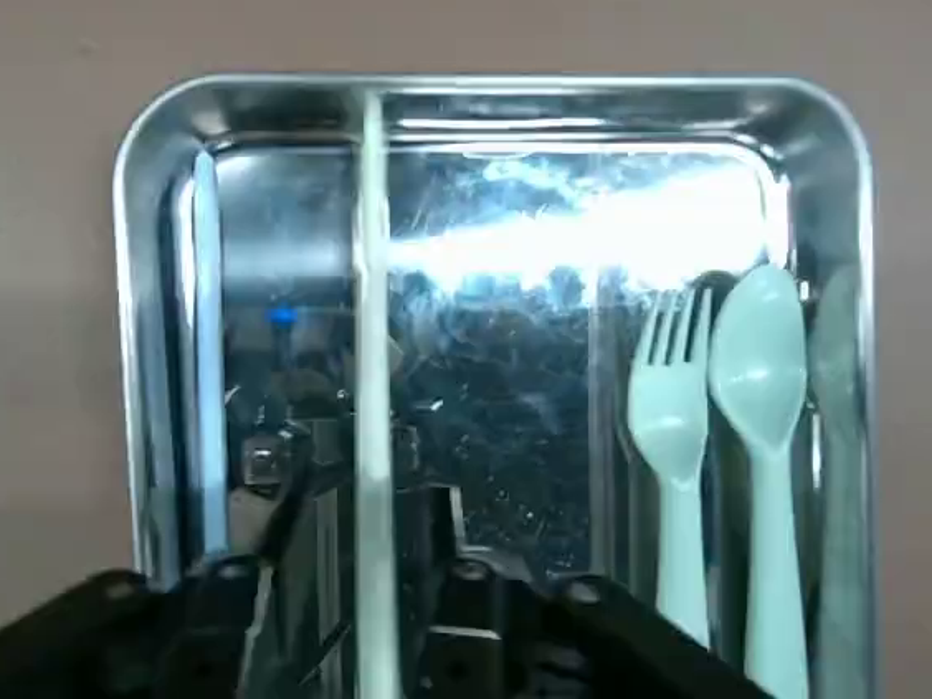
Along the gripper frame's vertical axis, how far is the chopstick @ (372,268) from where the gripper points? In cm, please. For the arm to point straight at the chopstick @ (372,268), its up/down shift in the tool frame is 6.0 centimetres up.
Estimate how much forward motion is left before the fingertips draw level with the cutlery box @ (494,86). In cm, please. 2.7 centimetres in the pointing direction.
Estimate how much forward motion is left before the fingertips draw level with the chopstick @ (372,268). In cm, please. 2.6 centimetres in the pointing direction.
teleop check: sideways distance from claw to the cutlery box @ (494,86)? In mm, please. 31 millimetres right to line up with the cutlery box @ (494,86).
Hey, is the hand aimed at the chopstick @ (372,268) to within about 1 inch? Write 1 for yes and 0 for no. 0
